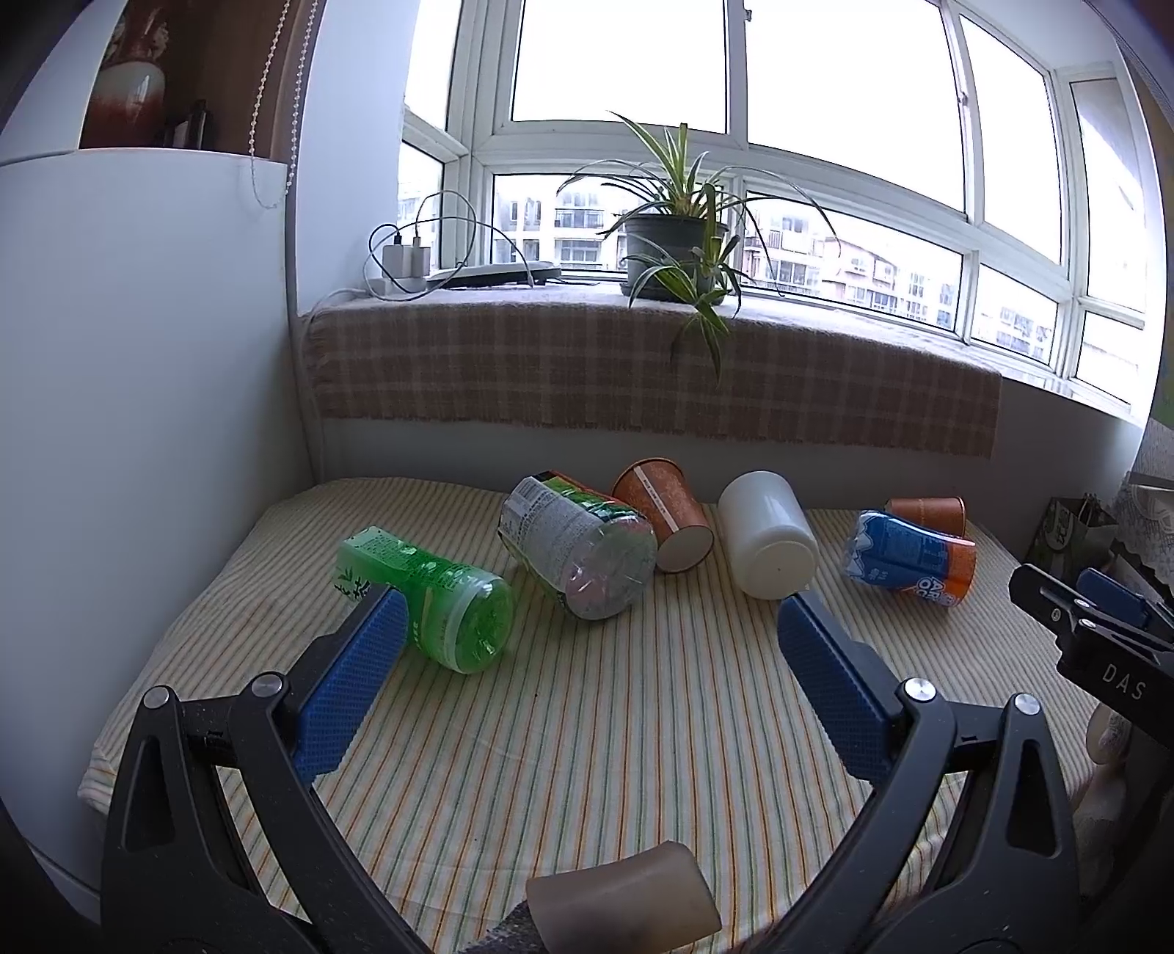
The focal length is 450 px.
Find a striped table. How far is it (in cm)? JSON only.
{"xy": [588, 734], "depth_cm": 21.8}
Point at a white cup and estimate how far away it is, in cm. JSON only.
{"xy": [767, 532], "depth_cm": 30.2}
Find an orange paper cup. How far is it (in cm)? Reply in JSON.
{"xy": [665, 514], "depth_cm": 34.1}
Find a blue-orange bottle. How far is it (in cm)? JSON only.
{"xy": [910, 561], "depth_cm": 29.7}
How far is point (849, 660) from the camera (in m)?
0.072
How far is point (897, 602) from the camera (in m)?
0.313
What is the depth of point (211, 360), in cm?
31.1
